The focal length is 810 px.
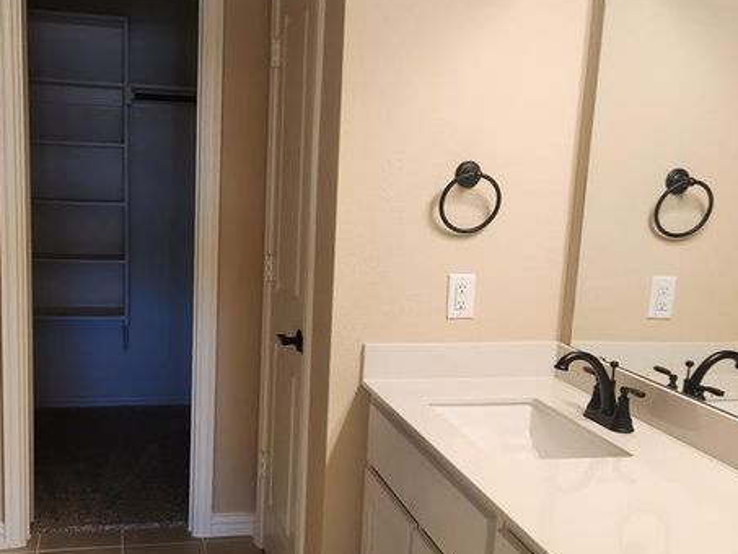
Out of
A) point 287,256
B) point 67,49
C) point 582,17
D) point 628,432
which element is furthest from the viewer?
point 67,49

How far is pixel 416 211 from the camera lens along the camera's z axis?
214cm

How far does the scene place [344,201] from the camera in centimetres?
208

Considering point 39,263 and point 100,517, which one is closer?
point 100,517

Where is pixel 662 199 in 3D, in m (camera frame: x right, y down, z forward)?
(0.71, -0.18, 2.05)

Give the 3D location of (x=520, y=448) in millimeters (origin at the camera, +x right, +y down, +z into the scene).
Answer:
(382, 438, 2079)

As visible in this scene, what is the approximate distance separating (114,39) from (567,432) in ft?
11.8

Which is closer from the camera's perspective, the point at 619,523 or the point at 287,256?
the point at 619,523

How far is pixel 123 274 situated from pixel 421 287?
116 inches

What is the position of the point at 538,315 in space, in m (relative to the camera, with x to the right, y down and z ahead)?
(0.46, 0.11, 2.28)

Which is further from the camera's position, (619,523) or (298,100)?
(298,100)

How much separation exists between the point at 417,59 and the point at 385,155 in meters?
0.25

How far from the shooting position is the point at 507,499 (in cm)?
144

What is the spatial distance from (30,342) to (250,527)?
1129mm

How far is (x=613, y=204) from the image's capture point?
2.15 meters

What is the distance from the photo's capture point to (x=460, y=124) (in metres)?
2.15

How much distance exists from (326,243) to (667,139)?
87 cm

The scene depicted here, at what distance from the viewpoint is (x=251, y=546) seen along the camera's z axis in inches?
123

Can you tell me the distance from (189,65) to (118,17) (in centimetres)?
46

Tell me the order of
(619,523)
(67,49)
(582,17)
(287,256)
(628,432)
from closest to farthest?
(619,523)
(628,432)
(582,17)
(287,256)
(67,49)

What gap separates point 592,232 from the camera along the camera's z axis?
7.22ft

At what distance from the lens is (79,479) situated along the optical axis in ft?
11.9

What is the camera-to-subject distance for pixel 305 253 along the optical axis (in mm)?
2383
